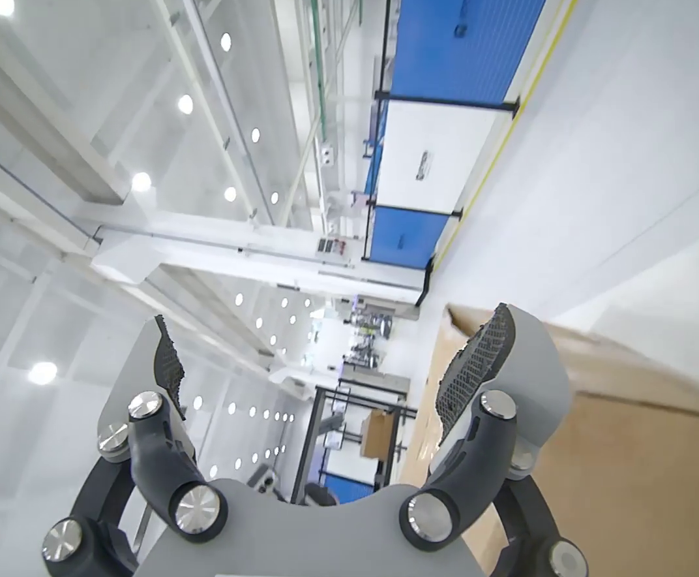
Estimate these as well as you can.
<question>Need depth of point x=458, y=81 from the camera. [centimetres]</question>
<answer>245.7 cm</answer>
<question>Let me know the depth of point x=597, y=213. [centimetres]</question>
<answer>141.7 cm</answer>
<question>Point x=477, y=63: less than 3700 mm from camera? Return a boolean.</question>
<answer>true</answer>
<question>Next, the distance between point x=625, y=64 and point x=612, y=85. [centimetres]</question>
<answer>9.5 cm</answer>
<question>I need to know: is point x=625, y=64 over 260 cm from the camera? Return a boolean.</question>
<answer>false</answer>
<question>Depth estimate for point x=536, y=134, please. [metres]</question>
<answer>2.161 m</answer>
